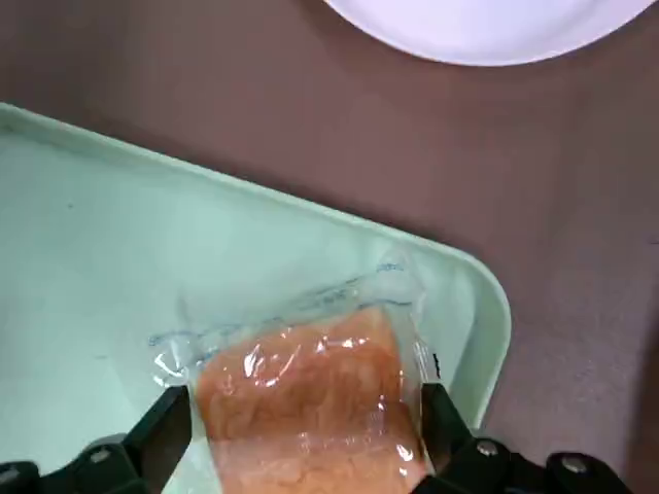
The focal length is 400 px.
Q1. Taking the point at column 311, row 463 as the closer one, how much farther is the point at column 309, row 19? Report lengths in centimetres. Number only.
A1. 3.4

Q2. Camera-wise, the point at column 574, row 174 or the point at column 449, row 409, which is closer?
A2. point at column 449, row 409

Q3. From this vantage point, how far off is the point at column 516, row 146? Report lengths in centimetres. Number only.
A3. 17.5

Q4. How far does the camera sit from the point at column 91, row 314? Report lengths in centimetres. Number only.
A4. 17.8

